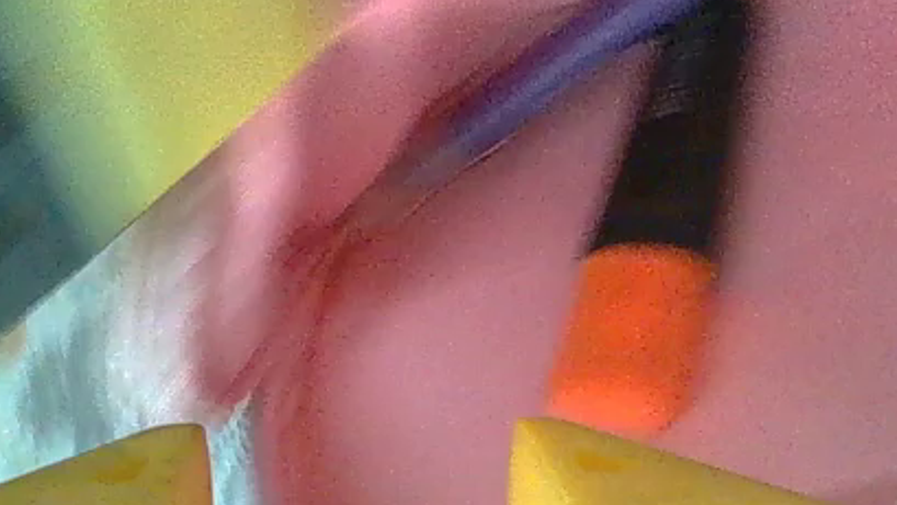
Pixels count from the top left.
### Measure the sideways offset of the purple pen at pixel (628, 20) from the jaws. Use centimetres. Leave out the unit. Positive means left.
-6.8

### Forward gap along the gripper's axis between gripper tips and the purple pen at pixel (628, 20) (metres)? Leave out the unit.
0.131

